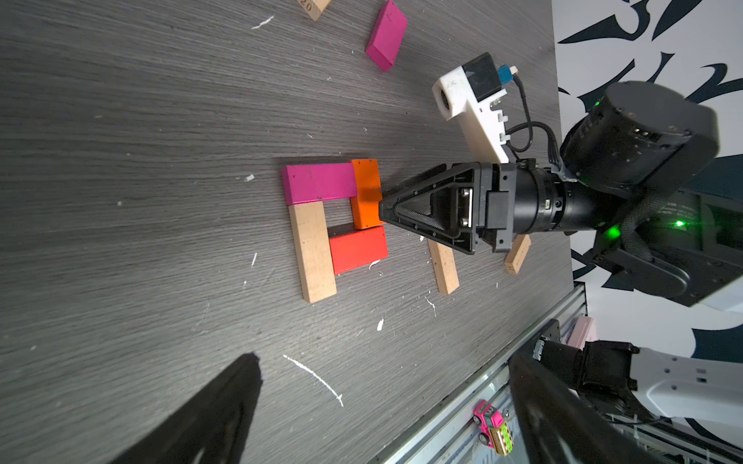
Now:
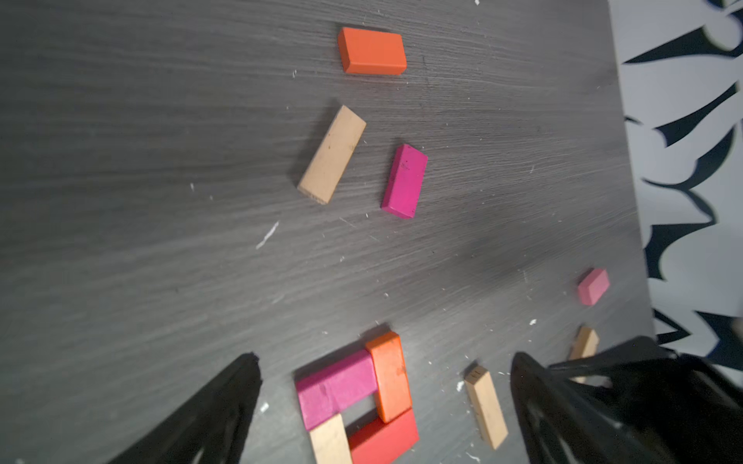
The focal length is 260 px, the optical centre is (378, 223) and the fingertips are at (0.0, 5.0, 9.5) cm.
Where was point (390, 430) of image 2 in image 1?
[363, 236]
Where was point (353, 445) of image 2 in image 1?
[331, 236]
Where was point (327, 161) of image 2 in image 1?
out of view
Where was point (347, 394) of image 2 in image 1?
[330, 189]
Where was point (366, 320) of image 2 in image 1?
[347, 142]
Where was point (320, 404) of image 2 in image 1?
[307, 185]
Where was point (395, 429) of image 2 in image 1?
[368, 236]
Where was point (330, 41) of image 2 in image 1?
out of view
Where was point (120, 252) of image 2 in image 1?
out of view
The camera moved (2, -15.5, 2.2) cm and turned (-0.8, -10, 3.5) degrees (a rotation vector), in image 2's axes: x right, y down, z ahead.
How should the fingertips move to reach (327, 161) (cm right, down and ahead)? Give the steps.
Same point in image 1: out of view, so can't triangulate
Estimated depth ≈ 20.3 cm
Right of the camera ≈ -4.0 cm
Down from the camera ≈ -4.5 cm
Offset = (right, down, depth) − fingertips = (-4.0, -4.5, 20.3) − (0.0, 5.0, 9.5) = (-4.0, -9.5, 10.8) cm
Is that point where the fingertips would close? no
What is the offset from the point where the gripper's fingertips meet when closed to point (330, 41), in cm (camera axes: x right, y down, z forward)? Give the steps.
Same point in image 1: out of view, so can't triangulate
Estimated depth ≈ 22.5 cm
Right of the camera ≈ -4.2 cm
Down from the camera ≈ -14.7 cm
Offset = (right, down, depth) − fingertips = (-4.2, -14.7, 22.5) − (0.0, 5.0, 9.5) = (-4.2, -19.7, 13.0) cm
Is that point where the fingertips would close? no
